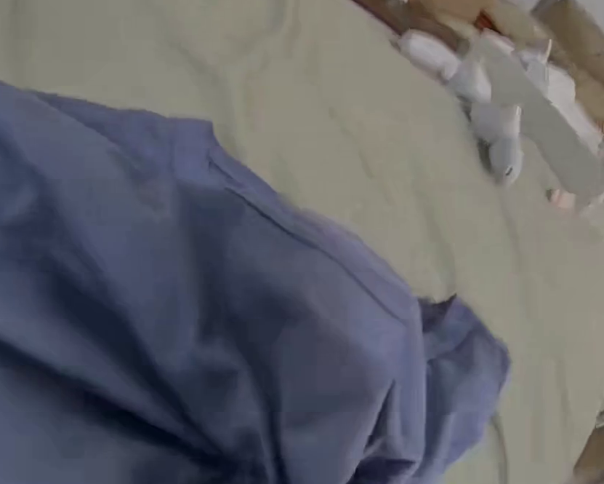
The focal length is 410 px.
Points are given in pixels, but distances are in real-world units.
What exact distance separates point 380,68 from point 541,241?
24.9 cm

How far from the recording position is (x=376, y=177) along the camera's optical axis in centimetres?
30.4

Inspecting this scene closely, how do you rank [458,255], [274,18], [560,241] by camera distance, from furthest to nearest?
[560,241] → [274,18] → [458,255]

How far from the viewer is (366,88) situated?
0.381 metres

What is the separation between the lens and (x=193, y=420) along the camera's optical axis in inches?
5.46

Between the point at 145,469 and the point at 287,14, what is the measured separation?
0.428 m

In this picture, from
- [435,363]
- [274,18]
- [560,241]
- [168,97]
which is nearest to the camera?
[435,363]

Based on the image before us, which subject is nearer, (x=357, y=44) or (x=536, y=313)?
(x=536, y=313)

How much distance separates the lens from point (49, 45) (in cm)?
23.3

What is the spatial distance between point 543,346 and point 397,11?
0.555 metres

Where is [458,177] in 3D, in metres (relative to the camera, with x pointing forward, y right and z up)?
(0.377, 0.147, 0.063)

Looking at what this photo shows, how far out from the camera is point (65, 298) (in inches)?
5.54

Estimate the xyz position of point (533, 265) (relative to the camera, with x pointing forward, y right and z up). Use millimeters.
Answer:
(376, 231, -14)

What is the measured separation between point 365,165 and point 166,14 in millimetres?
206

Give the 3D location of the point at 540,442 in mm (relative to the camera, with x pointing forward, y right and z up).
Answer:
(253, 184, -135)

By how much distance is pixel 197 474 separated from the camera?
13.5cm

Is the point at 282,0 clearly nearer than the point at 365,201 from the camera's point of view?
No

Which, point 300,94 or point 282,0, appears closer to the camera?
point 300,94

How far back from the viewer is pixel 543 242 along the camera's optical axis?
42.0 centimetres

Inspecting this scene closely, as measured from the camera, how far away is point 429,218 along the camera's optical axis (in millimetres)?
311

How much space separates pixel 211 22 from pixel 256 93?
0.101m

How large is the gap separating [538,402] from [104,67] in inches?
15.32

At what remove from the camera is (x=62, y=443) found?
0.121 m
